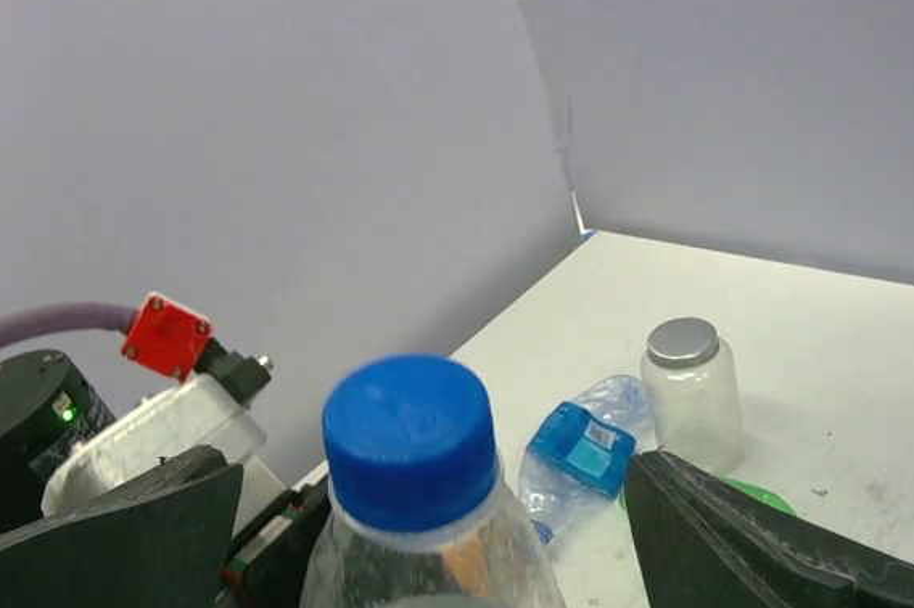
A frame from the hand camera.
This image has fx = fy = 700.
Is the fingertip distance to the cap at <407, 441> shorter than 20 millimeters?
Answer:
no
